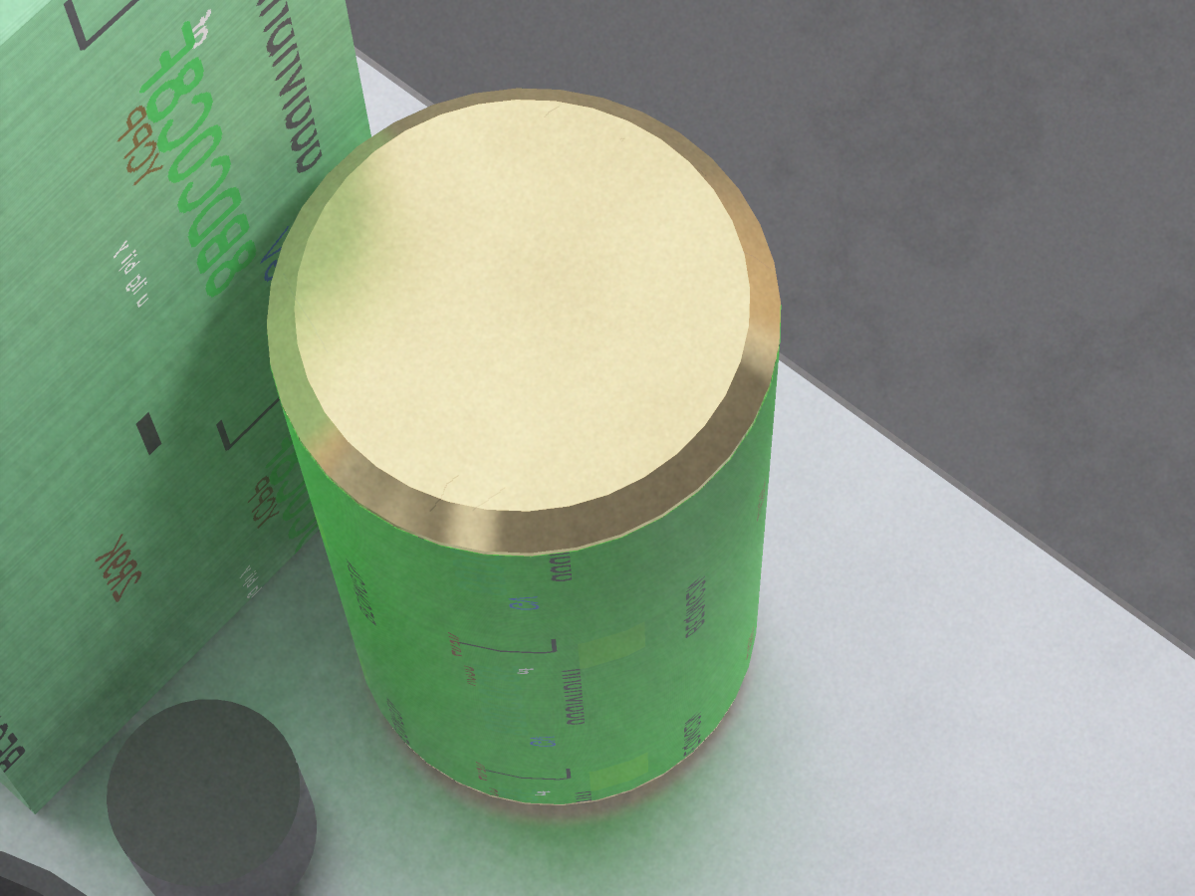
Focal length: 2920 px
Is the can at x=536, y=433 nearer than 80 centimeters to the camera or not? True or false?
True

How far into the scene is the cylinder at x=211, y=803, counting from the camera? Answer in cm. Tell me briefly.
Approximately 44.8 centimeters.

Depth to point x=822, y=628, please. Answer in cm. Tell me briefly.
About 48.1 centimeters.

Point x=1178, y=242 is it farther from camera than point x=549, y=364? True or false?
True

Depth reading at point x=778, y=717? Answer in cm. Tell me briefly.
The camera is 47.6 centimeters from point x=778, y=717.

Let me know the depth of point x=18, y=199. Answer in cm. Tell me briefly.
Estimated at 33.9 centimeters.

